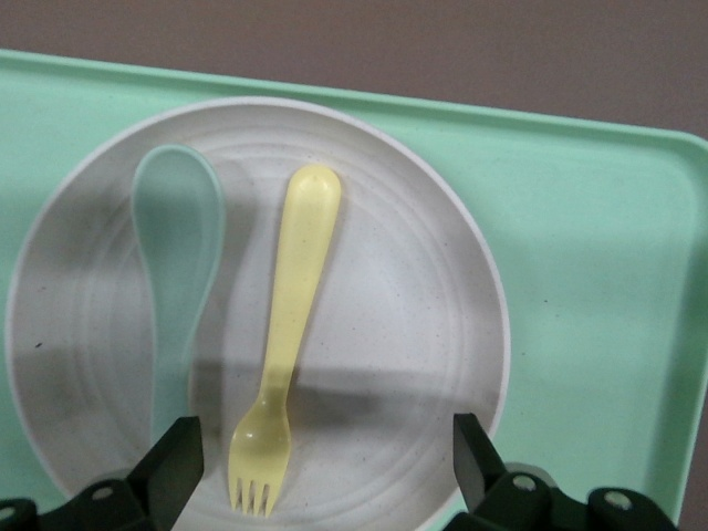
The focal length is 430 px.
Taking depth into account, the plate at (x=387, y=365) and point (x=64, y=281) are 141 millimetres apart.
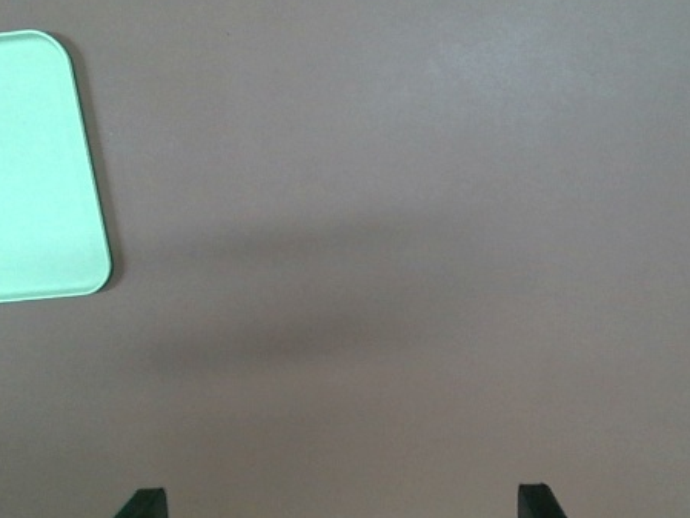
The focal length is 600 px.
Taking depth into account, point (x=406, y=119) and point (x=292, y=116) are 112 millimetres apart.
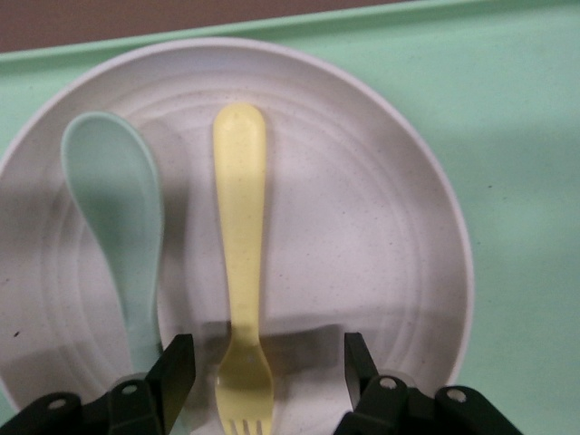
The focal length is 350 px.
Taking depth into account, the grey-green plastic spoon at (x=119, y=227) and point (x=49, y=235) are 34 millimetres apart.
